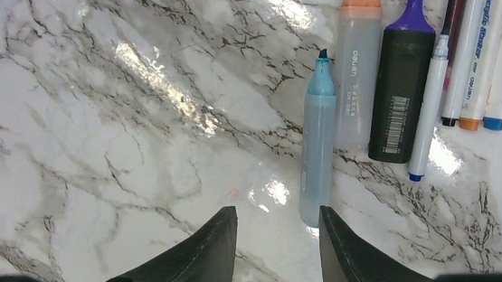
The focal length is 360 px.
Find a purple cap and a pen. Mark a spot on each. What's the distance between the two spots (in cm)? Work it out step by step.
Purple cap: at (412, 21), depth: about 18.6 cm
Pen: at (439, 62), depth: about 18.7 cm
Difference in the image plane: about 2.6 cm
Depth difference = 18.7 - 18.6 = 0.1 cm
Distance = sqrt(difference in the image plane^2 + depth difference^2) = sqrt(2.6^2 + 0.1^2) = 2.6 cm
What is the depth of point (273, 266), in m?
0.246
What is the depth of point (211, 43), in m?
0.215
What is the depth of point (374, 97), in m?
0.202
